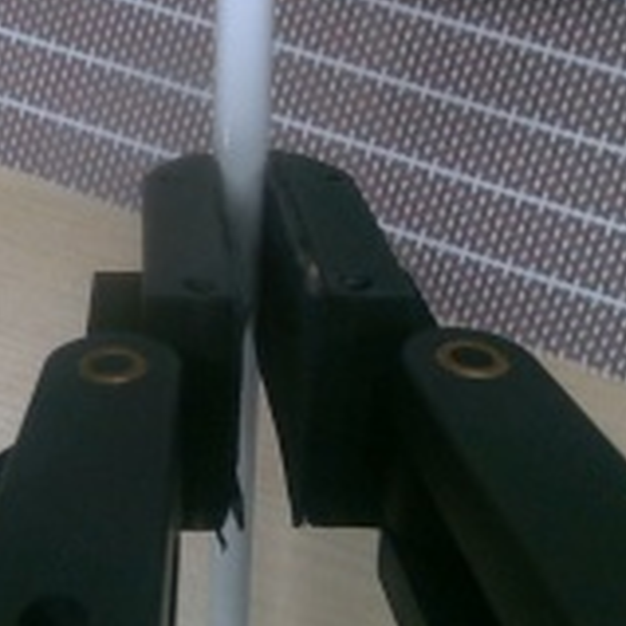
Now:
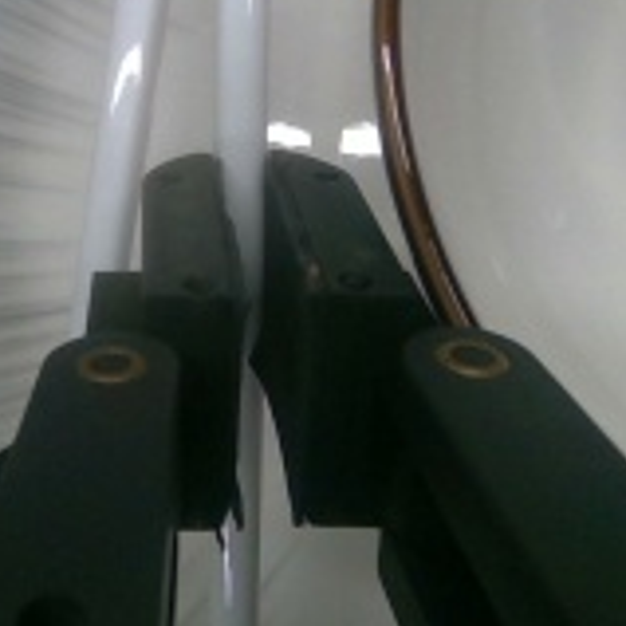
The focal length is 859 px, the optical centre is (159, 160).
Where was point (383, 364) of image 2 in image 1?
on the gripper
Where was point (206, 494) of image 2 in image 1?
on the gripper
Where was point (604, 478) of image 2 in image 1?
on the gripper
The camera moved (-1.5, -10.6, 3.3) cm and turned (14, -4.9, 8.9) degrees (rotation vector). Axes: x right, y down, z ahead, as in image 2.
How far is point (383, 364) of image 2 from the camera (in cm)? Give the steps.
In image 1: it moves with the camera, so can't triangulate
Depth ≈ 7.4 cm
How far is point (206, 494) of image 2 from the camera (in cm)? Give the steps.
In image 1: it moves with the camera, so can't triangulate
Depth ≈ 7.7 cm
